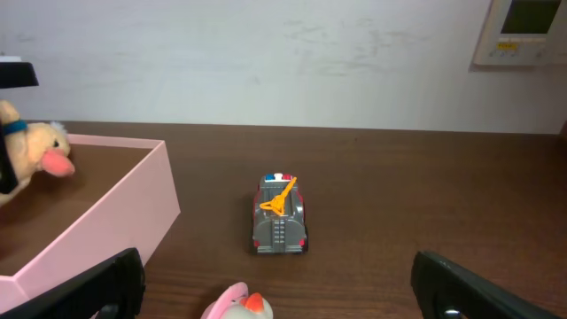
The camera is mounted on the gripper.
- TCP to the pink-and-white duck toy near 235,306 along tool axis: 8.2 cm
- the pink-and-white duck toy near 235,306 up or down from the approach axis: down
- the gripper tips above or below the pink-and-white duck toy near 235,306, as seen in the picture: above
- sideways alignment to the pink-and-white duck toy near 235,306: left: 3.6 cm
